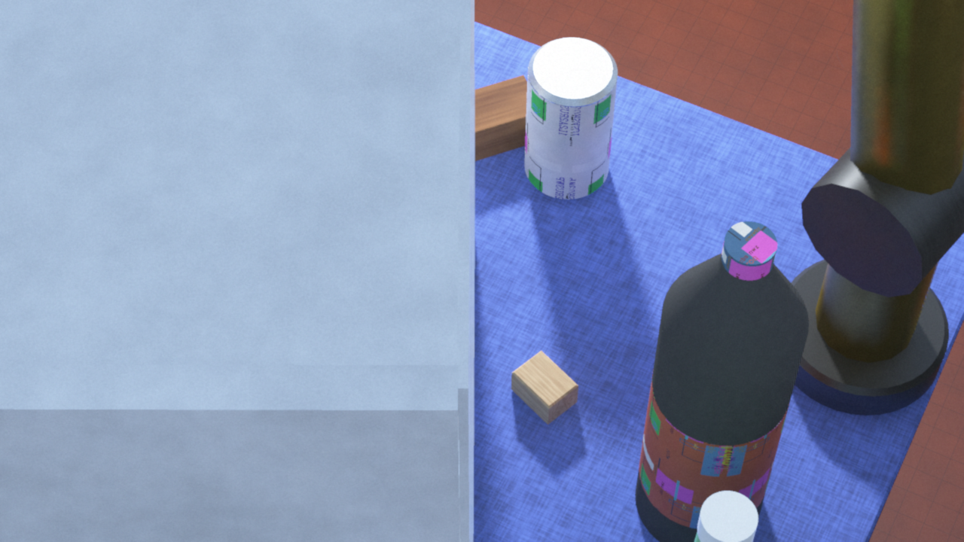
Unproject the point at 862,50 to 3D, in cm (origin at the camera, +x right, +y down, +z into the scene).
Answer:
(22.6, -13.1, 113.3)

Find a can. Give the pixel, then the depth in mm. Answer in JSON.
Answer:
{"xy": [569, 117], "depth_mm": 1392}

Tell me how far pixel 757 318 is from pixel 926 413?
3.586ft

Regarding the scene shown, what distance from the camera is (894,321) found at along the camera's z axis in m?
1.31

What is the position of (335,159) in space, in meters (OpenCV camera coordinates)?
(-0.054, -0.041, 0.700)

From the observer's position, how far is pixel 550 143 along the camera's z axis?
142.3 cm

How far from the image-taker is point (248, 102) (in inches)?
28.18

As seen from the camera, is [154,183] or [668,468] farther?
[668,468]

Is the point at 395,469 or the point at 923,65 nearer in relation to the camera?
the point at 395,469

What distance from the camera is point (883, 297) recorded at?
128.9 cm

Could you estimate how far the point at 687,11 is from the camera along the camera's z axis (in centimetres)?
246.7

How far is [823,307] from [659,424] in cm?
20.4

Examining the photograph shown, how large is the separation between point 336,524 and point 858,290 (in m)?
0.67

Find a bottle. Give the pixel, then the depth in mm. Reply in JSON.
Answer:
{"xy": [719, 383], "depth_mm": 1123}

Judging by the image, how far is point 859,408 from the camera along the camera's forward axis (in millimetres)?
1361

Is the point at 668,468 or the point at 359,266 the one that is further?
the point at 668,468

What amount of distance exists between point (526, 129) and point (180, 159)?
2.501ft

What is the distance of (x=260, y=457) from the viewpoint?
26.27 inches

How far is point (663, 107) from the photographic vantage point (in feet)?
5.03
